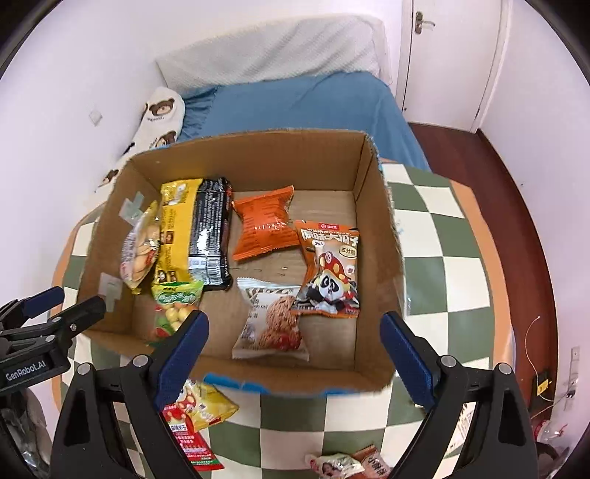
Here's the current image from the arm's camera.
true distance the surface at (270,118) to the surface at (304,134) (inches): 38
range to the surface at (173,79) (inches): 46
the surface at (270,118) depth value (inches): 40
the surface at (317,189) depth value (inches): 13
the surface at (249,178) distance from the surface at (371,330) (inches): 10
depth to the surface at (304,134) (inches): 9
the surface at (371,330)/the surface at (152,316) closer to camera: surface at (371,330)
viewer distance to the surface at (249,178) (inches): 12
